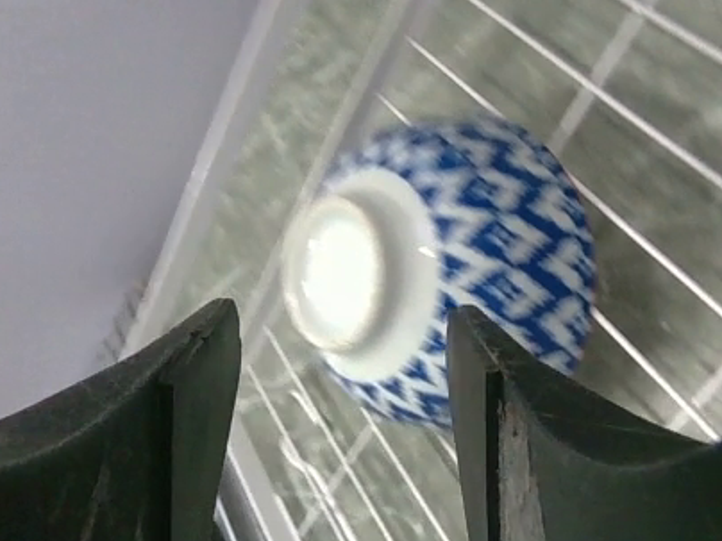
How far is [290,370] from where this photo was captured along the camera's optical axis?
1.352 ft

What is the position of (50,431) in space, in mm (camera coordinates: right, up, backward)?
(-35, -18, -80)

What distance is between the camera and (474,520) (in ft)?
0.37

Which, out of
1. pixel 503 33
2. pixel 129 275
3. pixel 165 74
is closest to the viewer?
pixel 503 33

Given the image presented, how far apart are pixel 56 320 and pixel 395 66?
0.35 meters

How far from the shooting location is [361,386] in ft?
0.75

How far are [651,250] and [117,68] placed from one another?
32.4cm

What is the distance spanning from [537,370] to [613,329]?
17.0 cm

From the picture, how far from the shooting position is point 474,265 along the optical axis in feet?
0.66

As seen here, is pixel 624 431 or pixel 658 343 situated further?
pixel 658 343

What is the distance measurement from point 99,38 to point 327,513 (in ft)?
0.97

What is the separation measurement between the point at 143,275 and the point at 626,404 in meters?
0.41

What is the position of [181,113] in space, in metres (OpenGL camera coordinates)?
(-0.120, 0.105, -0.464)

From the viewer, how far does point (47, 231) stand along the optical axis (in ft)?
1.58

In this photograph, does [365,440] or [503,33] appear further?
[365,440]

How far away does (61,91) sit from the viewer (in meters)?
0.41

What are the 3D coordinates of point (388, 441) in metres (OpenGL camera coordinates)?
(0.014, -0.083, -0.349)

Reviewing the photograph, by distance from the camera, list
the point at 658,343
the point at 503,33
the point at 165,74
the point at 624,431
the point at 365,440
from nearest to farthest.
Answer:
the point at 624,431 < the point at 658,343 < the point at 503,33 < the point at 365,440 < the point at 165,74

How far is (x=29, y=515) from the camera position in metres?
0.06

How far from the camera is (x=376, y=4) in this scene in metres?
0.36

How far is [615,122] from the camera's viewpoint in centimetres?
25.9

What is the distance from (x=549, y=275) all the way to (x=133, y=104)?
32.4 cm

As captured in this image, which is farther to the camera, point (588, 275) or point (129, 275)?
point (129, 275)
